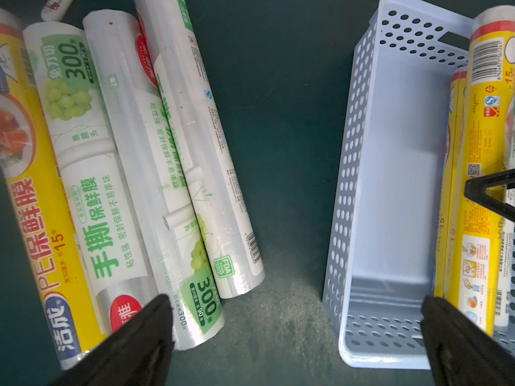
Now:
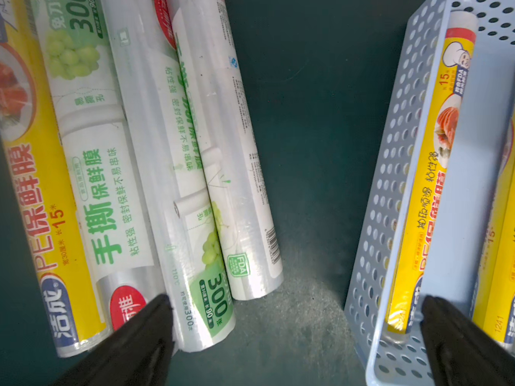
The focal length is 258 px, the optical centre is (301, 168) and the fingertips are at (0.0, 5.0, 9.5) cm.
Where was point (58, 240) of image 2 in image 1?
[60, 261]
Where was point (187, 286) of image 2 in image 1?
[179, 289]
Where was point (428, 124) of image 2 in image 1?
[371, 132]
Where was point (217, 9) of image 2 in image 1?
[192, 52]
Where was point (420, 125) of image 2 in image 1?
[365, 134]
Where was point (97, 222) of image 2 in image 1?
[96, 241]
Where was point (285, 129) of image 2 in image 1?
[257, 146]
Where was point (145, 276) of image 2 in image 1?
[140, 286]
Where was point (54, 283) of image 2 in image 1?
[57, 301]
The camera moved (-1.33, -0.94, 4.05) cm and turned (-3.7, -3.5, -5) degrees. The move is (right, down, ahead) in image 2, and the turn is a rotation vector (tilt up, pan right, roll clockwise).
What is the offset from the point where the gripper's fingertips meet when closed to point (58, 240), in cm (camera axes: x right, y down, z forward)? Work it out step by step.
Same point in image 1: (60, 261)
Lens distortion: small
Corrected for the turn = (60, 261) rotated by (3.7, 3.5, 5) degrees = (86, 219)
Shift in x = 86 - 58 = 28 px
Pixels from centre = 86 - 301 = -215 px
Depth = (focal length * move right - pixels from centre * move ahead) / shift = (258 * (-1.33) - (-215) * 4.05) / 28 = (-343.14 - (-870.75)) / 28 = 527.61 / 28 = 18.8 cm
Right of the camera: about -17.8 cm
Down from the camera: about 5.0 cm
From the fingertips = (right, down, depth) - fingertips = (-17.8, 5.0, 18.8) - (0.0, 5.0, 9.5) = (-17.8, 0.0, 9.3) cm
If I closed now, would that point be between the fingertips? no
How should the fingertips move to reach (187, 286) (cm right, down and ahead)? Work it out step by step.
Same point in image 1: (179, 289)
Lens distortion: small
Corrected for the turn = (179, 289) rotated by (3.7, 3.5, 5) degrees = (192, 257)
Shift in y = 257 - 286 = -29 px
Pixels from centre = 257 - 168 = 89 px
Depth = (focal length * move down - pixels from centre * move ahead) / shift = (258 * (-0.94) - 89 * 4.05) / (-29) = (-242.52 - 360.45) / (-29) = -602.97 / (-29) = 20.8 cm
Right of the camera: about -9.2 cm
Down from the camera: about 8.9 cm
From the fingertips = (right, down, depth) - fingertips = (-9.2, 8.9, 20.8) - (0.0, 5.0, 9.5) = (-9.2, 3.9, 11.3) cm
If I closed now, would that point be between the fingertips? no
